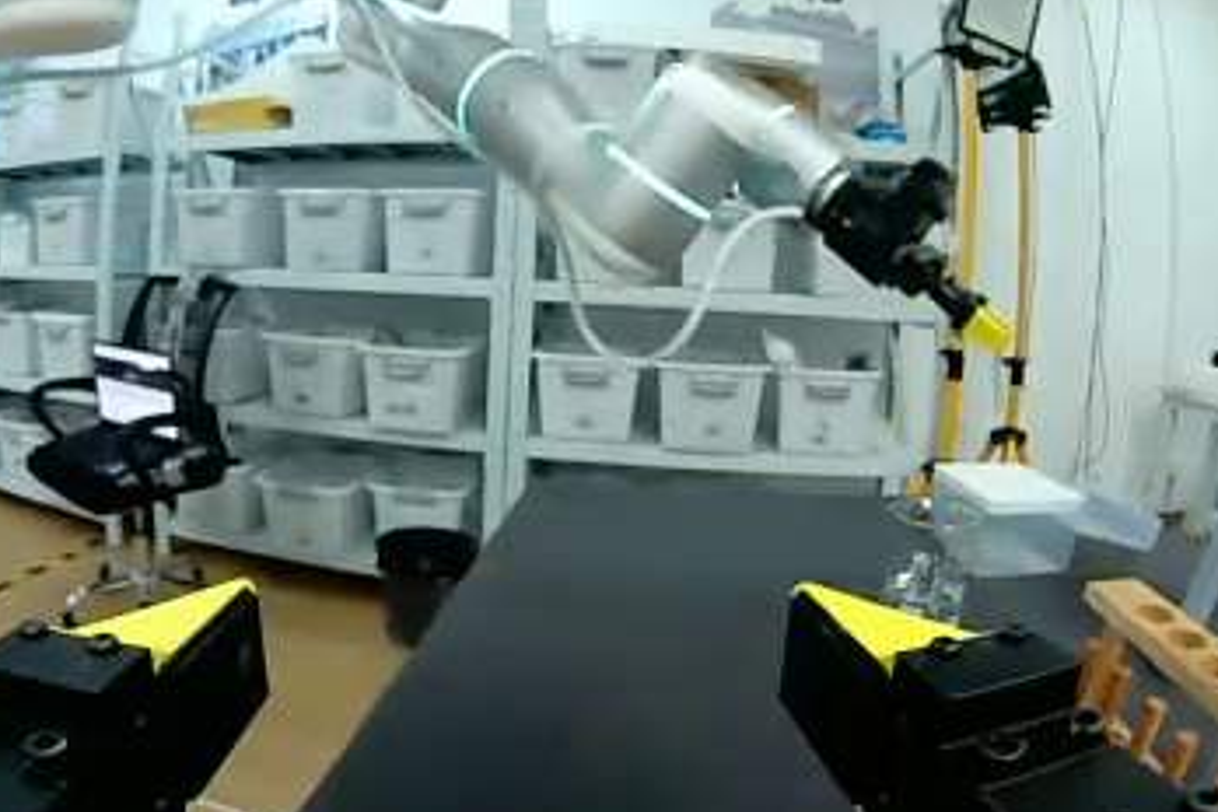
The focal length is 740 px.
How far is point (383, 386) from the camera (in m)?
1.962
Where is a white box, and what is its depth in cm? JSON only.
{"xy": [432, 225], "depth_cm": 198.2}
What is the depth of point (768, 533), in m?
0.623
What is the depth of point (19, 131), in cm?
230.3
